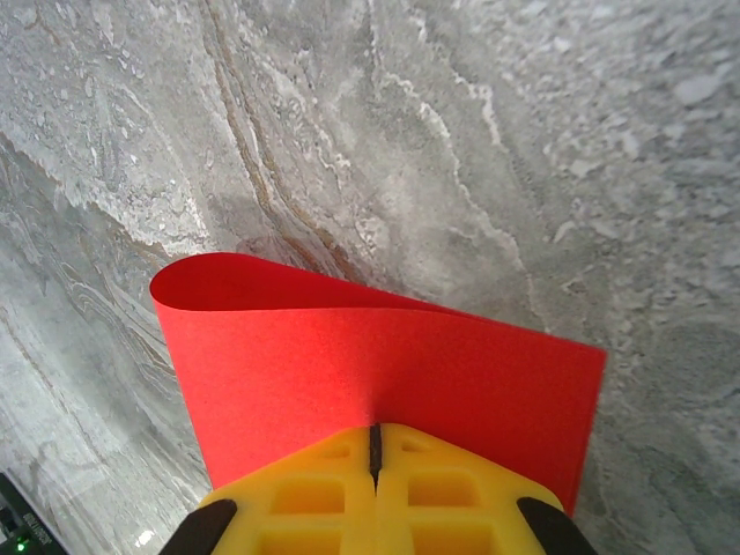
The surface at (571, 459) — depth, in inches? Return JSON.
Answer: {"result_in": 2.8}
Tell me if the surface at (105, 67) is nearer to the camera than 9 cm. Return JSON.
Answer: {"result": false}
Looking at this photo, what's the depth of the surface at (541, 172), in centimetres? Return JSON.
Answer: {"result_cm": 6.0}
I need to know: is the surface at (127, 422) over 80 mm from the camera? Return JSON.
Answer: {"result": true}
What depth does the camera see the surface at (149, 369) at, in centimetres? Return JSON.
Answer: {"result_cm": 15.5}
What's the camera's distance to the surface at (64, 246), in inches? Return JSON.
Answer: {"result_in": 6.6}
